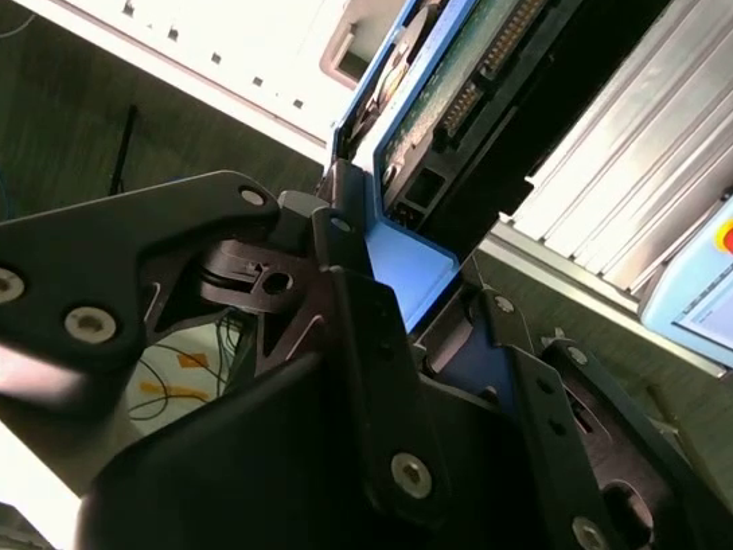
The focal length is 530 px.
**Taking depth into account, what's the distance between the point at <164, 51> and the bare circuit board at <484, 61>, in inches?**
16.4 inches.

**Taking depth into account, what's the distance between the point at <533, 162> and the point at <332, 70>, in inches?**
13.4 inches.

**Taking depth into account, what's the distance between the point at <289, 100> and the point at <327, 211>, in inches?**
15.1 inches.

